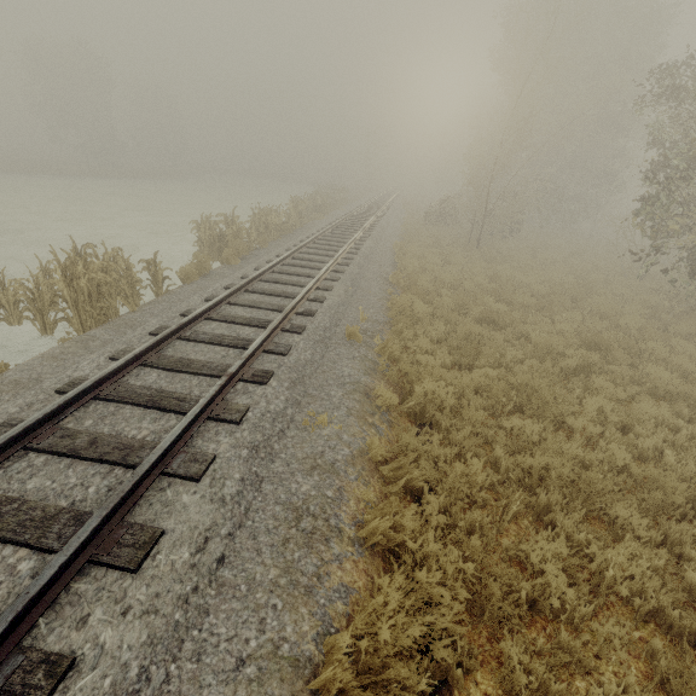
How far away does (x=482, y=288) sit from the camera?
13764 millimetres

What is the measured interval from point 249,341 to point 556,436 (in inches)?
210

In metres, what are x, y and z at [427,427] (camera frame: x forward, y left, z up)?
(6.17, -1.27, -1.27)

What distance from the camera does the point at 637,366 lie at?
9.16 meters

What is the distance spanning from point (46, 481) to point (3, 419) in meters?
1.39

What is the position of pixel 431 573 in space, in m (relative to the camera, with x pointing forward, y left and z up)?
(3.39, -0.74, -1.98)

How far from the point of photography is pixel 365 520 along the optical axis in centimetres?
414

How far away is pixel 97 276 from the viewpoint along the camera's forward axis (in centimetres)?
811

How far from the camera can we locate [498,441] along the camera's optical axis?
5.77 meters

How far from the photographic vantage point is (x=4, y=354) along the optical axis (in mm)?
7651

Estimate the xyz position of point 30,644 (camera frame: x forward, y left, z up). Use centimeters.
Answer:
(261, 211, -198)

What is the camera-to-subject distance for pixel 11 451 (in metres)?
4.04

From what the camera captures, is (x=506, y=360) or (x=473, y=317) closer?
(x=506, y=360)

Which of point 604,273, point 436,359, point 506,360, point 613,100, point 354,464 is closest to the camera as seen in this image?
point 354,464

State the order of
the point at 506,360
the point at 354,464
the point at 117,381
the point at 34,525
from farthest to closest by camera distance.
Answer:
the point at 506,360, the point at 117,381, the point at 354,464, the point at 34,525

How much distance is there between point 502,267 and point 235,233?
35.7ft

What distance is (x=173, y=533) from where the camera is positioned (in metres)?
3.44

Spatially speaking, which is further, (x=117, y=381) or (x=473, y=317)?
(x=473, y=317)

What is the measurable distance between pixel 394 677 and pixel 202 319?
254 inches

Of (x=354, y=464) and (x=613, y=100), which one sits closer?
(x=354, y=464)

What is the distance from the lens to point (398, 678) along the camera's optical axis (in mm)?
2839
